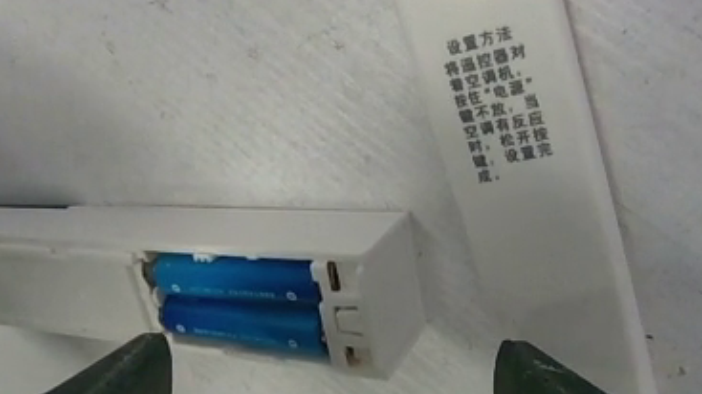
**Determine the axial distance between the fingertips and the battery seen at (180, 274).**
around 2.2 cm

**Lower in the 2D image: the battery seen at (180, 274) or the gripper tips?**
the gripper tips

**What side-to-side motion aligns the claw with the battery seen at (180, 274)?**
3.3 cm to the left

